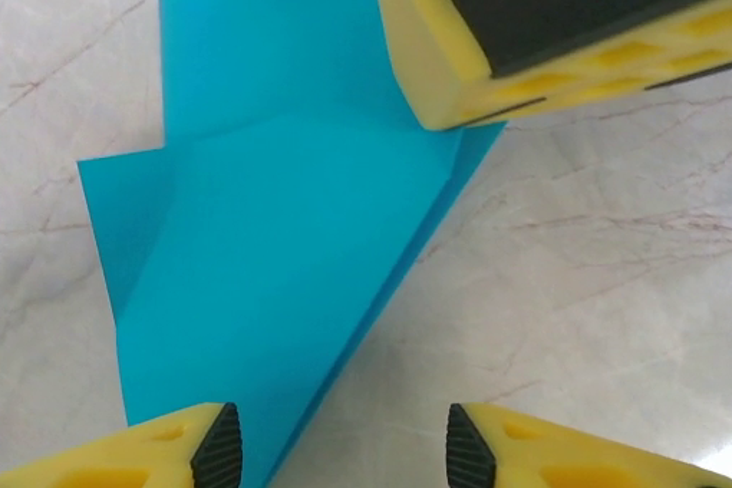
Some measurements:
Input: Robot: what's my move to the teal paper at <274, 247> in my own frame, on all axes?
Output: left by 1.5 centimetres, up by 0.8 centimetres and forward by 4.9 centimetres
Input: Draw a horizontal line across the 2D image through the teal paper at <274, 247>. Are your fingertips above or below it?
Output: below
